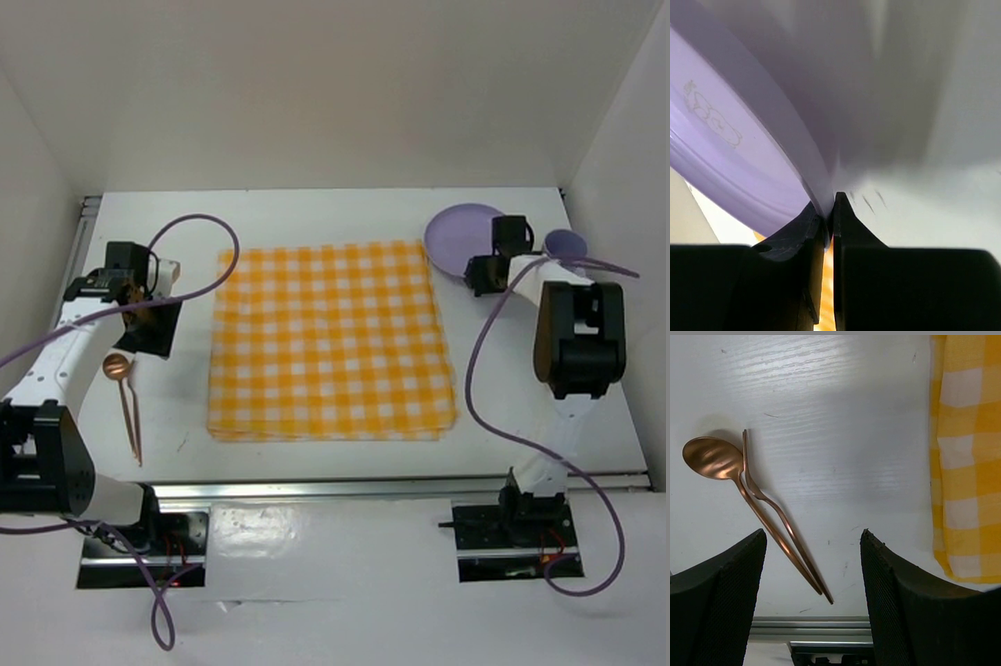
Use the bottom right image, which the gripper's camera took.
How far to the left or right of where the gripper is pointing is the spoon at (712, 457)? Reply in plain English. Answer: In the left-right direction, the spoon at (712, 457) is displaced from the claw by 8.7cm to the left.
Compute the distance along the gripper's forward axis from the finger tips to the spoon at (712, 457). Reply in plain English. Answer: Along where the gripper points, the separation between its tips and the spoon at (712, 457) is 8.9cm.
